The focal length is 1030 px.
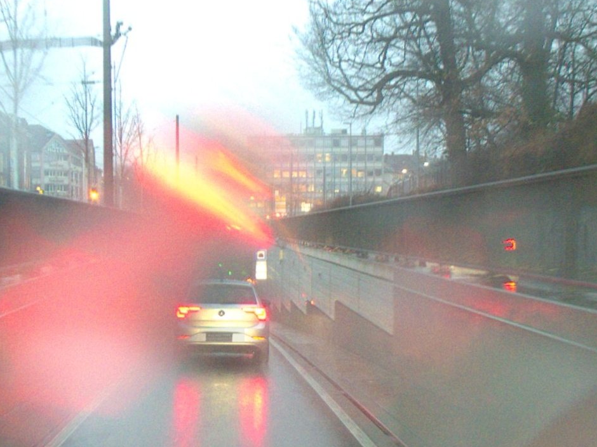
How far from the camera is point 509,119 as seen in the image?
46243 mm

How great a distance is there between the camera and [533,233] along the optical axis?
9.79m

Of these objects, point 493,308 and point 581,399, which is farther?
point 493,308

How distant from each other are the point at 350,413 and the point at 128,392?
637 centimetres

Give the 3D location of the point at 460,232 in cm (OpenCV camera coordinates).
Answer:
(197, 11, 1265)

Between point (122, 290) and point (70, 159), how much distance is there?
3297cm

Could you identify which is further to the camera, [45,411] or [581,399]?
[45,411]

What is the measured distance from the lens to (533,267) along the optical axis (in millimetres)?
9725

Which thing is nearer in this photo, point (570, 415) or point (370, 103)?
point (570, 415)

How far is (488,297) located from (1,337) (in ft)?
16.0

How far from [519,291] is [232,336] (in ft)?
26.6

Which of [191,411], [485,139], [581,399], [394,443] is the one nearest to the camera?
[581,399]

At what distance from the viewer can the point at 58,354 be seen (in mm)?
13201

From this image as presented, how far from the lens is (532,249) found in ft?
32.3

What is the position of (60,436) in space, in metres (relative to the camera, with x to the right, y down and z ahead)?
(-2.15, 1.84, 9.10)

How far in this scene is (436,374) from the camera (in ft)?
42.8

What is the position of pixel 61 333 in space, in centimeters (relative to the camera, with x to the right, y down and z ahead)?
(-320, 142, 1369)

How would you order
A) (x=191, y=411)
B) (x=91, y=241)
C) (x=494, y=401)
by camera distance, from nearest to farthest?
(x=494, y=401) → (x=191, y=411) → (x=91, y=241)

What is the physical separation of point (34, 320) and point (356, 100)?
47.8 m

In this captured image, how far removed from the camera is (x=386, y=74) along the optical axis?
48535 mm

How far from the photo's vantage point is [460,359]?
38.0ft

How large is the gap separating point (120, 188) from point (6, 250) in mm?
28124

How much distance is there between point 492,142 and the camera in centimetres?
3867
